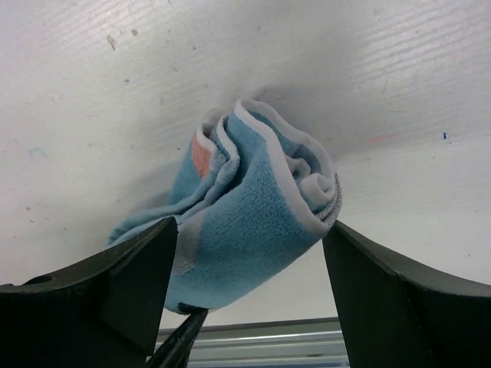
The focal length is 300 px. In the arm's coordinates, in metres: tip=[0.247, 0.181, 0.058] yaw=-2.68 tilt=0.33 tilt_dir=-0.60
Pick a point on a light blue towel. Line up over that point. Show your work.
Light blue towel: at (255, 197)
Going straight down, the gripper lands at: (248, 225)
Gap right in the image: about 0.006 m
Gap up in the image: about 0.027 m
Image right, in the arm's axes = (cos(yaw), sin(yaw)) = (cos(-2.68), sin(-2.68)) = (-0.895, -0.445)
Image up, in the arm's axes = (-sin(yaw), cos(yaw)) = (0.445, -0.895)
Move = gap right * image right + gap up * image up = 0.006 * (-0.895, -0.445) + 0.027 * (0.445, -0.895) = (0.007, -0.027) m
Target = tip + move = (0.247, 0.181) + (0.007, -0.027) = (0.254, 0.154) m
Distance to move = sqrt(0.007^2 + (-0.027)^2) = 0.028 m
Lined up before the move (within 0.02 m)? 0.028 >= 0.02, so no
